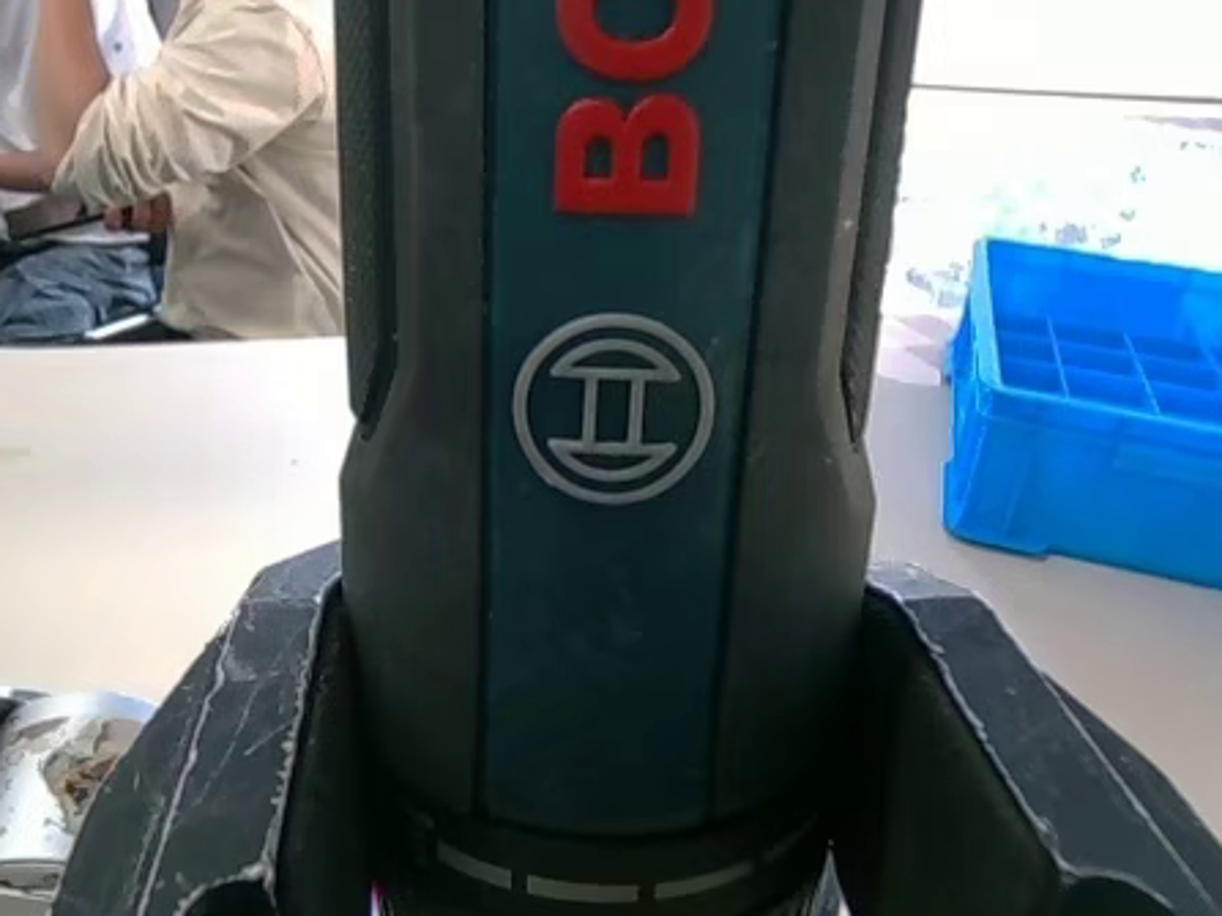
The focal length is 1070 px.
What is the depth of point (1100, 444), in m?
0.46
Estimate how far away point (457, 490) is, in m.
0.06
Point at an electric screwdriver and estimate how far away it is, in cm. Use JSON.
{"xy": [630, 20], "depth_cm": 5.6}
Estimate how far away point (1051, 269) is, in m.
0.66
